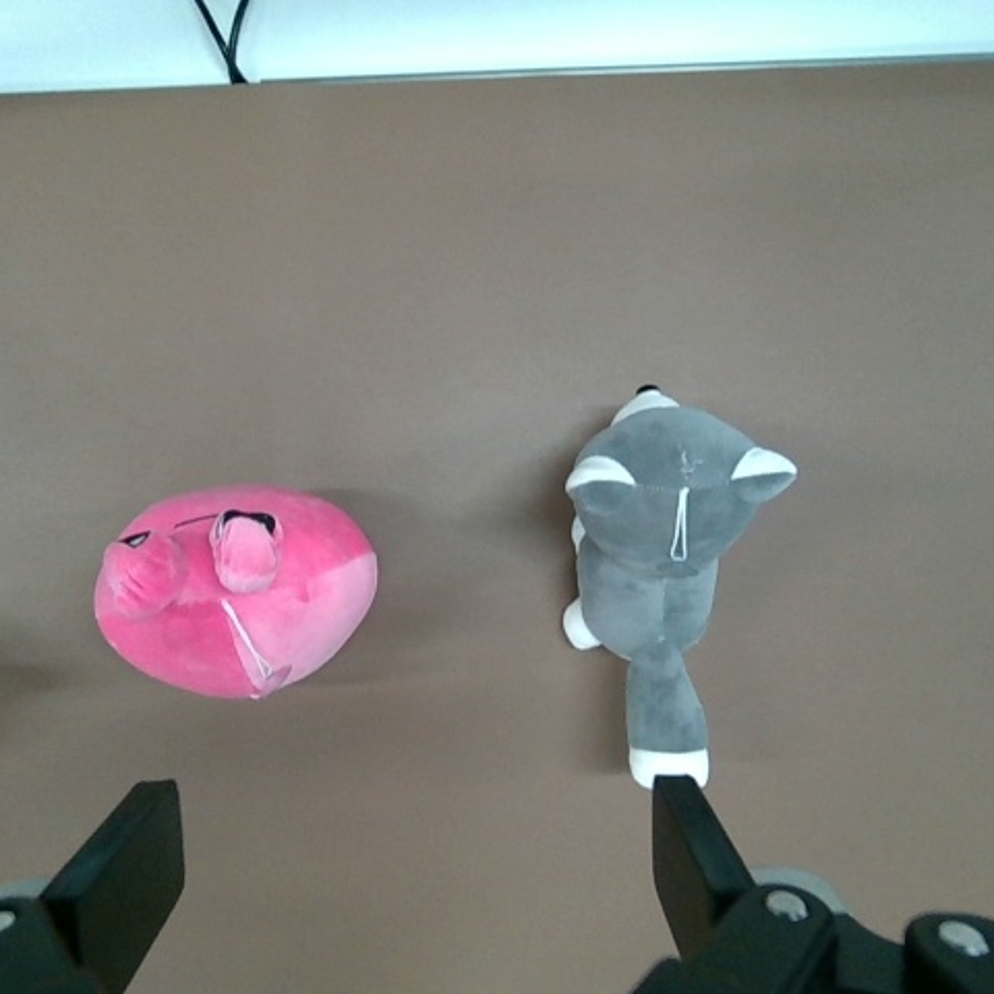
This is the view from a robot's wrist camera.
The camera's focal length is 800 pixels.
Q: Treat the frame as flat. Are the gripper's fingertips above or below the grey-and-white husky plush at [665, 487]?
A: below
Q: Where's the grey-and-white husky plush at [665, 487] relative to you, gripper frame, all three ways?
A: 13.1 cm to the right, 3.0 cm up and 32.5 cm forward
